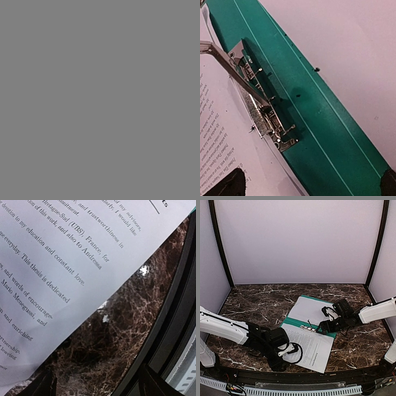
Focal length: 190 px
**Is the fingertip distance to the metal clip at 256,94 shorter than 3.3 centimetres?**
no

